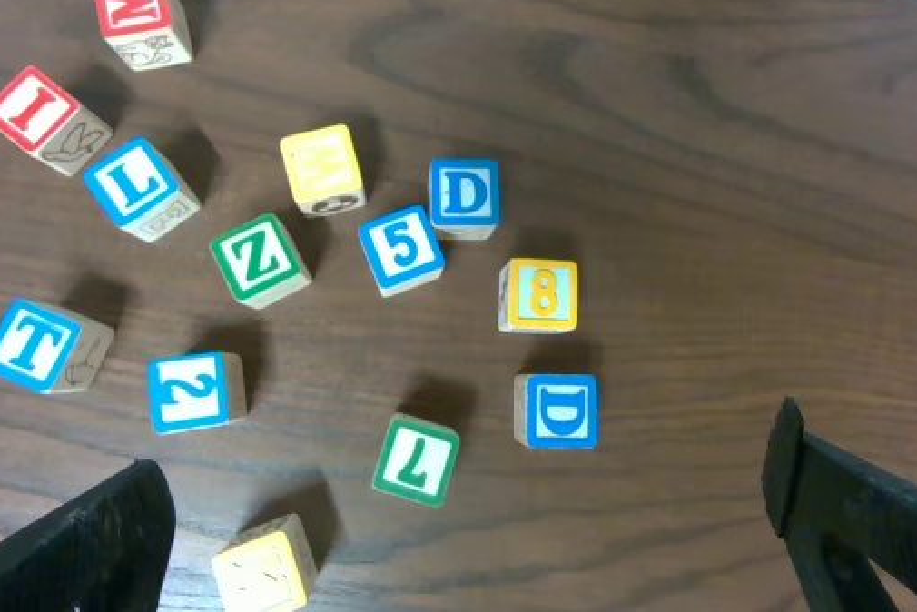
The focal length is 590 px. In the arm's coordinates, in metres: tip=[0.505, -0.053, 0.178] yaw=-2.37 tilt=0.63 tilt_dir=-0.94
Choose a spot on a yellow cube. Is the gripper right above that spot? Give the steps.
Yellow cube: pixel (325, 182)
Where the gripper would land: (419, 438)
Offset right in the image ≈ -0.043 m
Offset up in the image ≈ 0.109 m
Image right, in the arm's axes = (cos(yaw), sin(yaw)) = (cos(-2.37), sin(-2.37)) = (-0.717, -0.697)
Image up, in the arm's axes = (-sin(yaw), cos(yaw)) = (0.697, -0.717)
Move = offset right × image right + offset up × image up = -0.043 × (-0.717, -0.697) + 0.109 × (0.697, -0.717) = (0.107, -0.048) m
Target = tip + move = (0.505, -0.053) + (0.107, -0.048) = (0.612, -0.101) m
Length of the move = √(0.107² + (-0.048)²) = 0.117 m
Lined up (within 0.02 m)? 0.117 ≥ 0.02, so no
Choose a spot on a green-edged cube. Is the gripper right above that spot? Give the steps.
Green-edged cube: pixel (422, 445)
Where the gripper would land: (419, 438)
Offset right in the image ≈ 0.001 m
Offset up in the image ≈ -0.004 m
Image right, in the arm's axes = (cos(yaw), sin(yaw)) = (cos(-2.37), sin(-2.37)) = (-0.717, -0.697)
Image up, in the arm's axes = (-sin(yaw), cos(yaw)) = (0.697, -0.717)
Move = offset right × image right + offset up × image up = 0.001 × (-0.717, -0.697) + (-0.004) × (0.697, -0.717) = (-0.004, 0.002) m
Target = tip + move = (0.505, -0.053) + (-0.004, 0.002) = (0.501, -0.051) m
Length of the move = √((-0.004)² + 0.002²) = 0.004 m
Lined up (within 0.02 m)? 0.004 < 0.02, so yes
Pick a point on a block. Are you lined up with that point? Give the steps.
Block: pixel (35, 113)
Where the gripper would land: (419, 438)
Offset right in the image ≈ -0.167 m
Offset up in the image ≈ 0.133 m
Image right, in the arm's axes = (cos(yaw), sin(yaw)) = (cos(-2.37), sin(-2.37)) = (-0.717, -0.697)
Image up, in the arm's axes = (-sin(yaw), cos(yaw)) = (0.697, -0.717)
Move = offset right × image right + offset up × image up = -0.167 × (-0.717, -0.697) + 0.133 × (0.697, -0.717) = (0.212, 0.021) m
Target = tip + move = (0.505, -0.053) + (0.212, 0.021) = (0.717, -0.032) m
Length of the move = √(0.212² + 0.021²) = 0.213 m
Lined up (within 0.02 m)? 0.213 ≥ 0.02, so no
